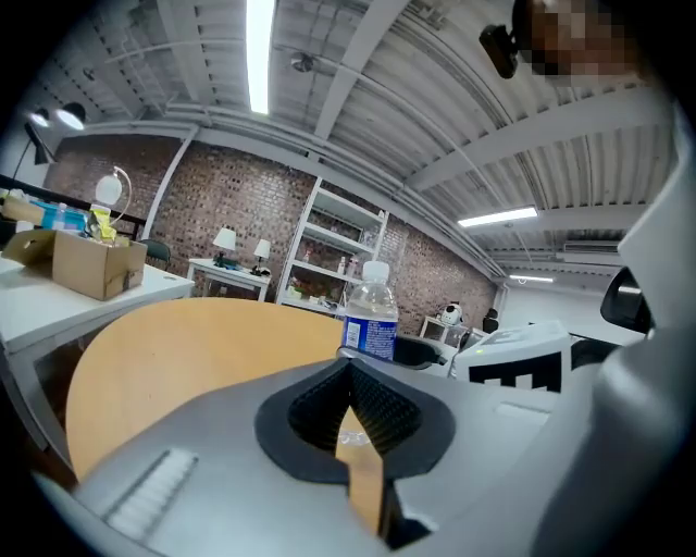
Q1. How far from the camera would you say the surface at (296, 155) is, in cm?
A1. I'd estimate 207.1 centimetres.

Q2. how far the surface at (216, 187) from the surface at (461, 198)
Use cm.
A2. Best guess: 386.7 centimetres.

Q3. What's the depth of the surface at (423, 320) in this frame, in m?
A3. Maybe 3.248 metres.

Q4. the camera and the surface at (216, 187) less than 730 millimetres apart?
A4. no

